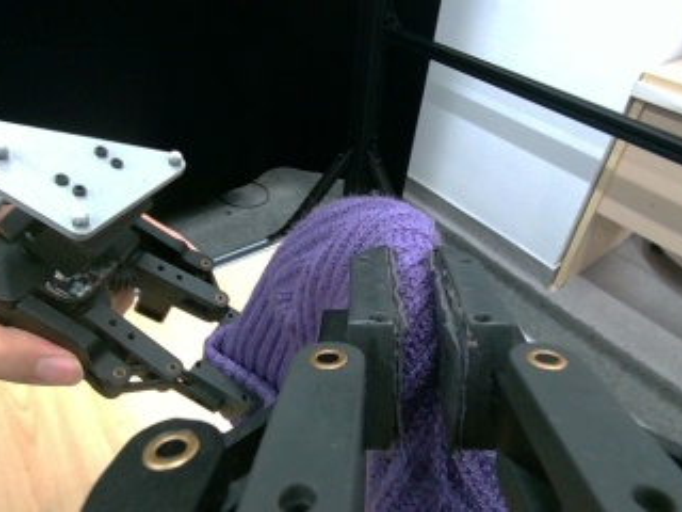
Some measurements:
Which sits in front relative to the camera, the spot at (x=651, y=169) or the purple knit at (x=416, y=321)? Answer in a sentence. Answer: The purple knit at (x=416, y=321) is in front.
Which sits in front relative to the camera, the spot at (x=636, y=208) or the spot at (x=376, y=94)? Answer in a sentence. Answer: The spot at (x=636, y=208) is in front.
Which sits in front relative to the camera, the spot at (x=640, y=336) or the spot at (x=41, y=395)? Answer in a sentence. Answer: The spot at (x=41, y=395) is in front.
Estimate the camera's range to the spot at (x=186, y=133). Tell me briefly. Answer: About 1.54 m from the camera.
Judge whether the spot at (x=625, y=340) lies more than 2.2 m away from the camera. Write 1 for yes and 0 for no. Answer: 0
Say how far the purple knit at (x=416, y=321) is from the spot at (x=376, y=94). Tell me briefly. Answer: Somewhere around 1.45 m.
